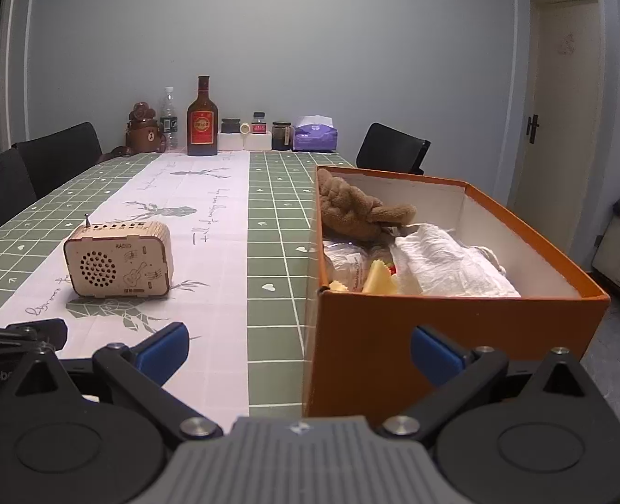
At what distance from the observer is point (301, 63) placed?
1081 millimetres

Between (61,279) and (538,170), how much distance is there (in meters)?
2.934

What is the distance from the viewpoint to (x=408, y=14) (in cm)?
104.3

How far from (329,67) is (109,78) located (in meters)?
0.797

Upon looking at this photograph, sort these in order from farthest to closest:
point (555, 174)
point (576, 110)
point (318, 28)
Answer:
point (555, 174), point (576, 110), point (318, 28)

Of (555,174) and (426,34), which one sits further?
(555,174)

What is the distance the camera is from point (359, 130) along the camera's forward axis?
1.220 metres

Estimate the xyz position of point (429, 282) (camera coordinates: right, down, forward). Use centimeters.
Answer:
(8.7, 2.2, 24.2)

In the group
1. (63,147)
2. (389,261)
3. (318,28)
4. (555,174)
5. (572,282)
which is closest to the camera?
(572,282)

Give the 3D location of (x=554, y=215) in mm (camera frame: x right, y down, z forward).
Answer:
(1823, -260, 2105)

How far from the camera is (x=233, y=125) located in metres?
1.084

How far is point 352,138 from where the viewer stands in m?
1.228

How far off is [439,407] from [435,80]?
1.391 meters

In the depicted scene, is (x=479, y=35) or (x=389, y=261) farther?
(x=479, y=35)

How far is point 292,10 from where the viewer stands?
3.255 feet

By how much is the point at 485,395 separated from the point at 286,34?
1.243 m

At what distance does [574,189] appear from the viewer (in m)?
1.869

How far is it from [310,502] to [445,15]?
4.914ft

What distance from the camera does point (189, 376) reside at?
9.86 inches

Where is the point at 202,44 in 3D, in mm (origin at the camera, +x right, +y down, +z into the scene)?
(-366, -712, 994)

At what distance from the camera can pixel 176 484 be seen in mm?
40

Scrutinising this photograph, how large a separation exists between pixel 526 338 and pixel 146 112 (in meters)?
1.180
